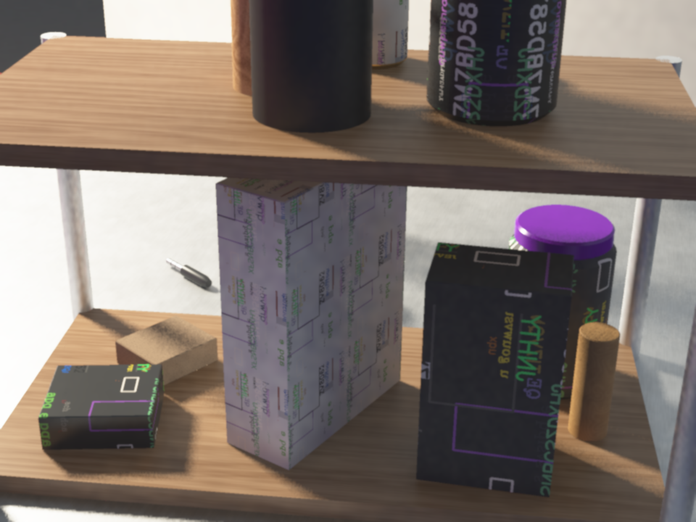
Relative to the camera, the point at (320, 204) sits at a depth of 29.7 inches.
The plug @ (191, 273) sits 43.7 inches from the camera.
The point at (80, 265) has a depth from the camera of 39.5 inches.
